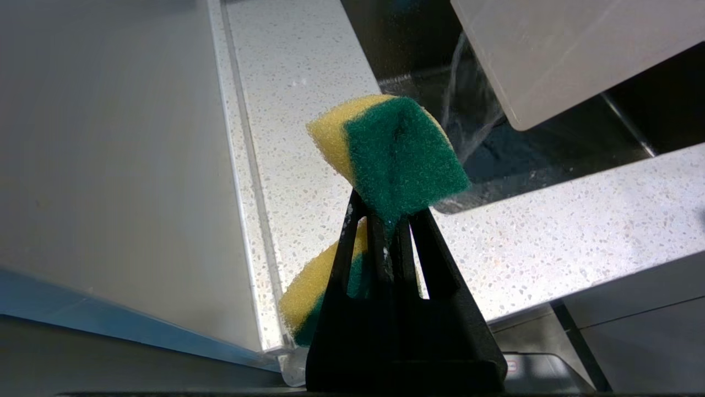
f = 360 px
Input: Compared with pixel (317, 100), is pixel (376, 32) farther from the camera? (Y/N)
Output: Y
Input: What's the length of the vector from pixel (540, 288) to pixel (376, 32)? [centimeters] Digits only.
Output: 50.2
Input: Tell me how far into the scene pixel (540, 288) sits, measured from the camera. [centimeters] Digits only.
Output: 30.7
Input: Which would the camera see as farther away: pixel (405, 73) or pixel (216, 78)?
Output: pixel (405, 73)
Input: What's the spatial distance between pixel (270, 123) and pixel (405, 73)? [centimeters] Digits only.
Output: 41.1
Input: How far away from the viewer does pixel (270, 123) sit? [centimeters] Digits only.
Output: 39.8
Input: i need the depth for pixel (267, 214)
[centimeters] Digits only.
Output: 34.4
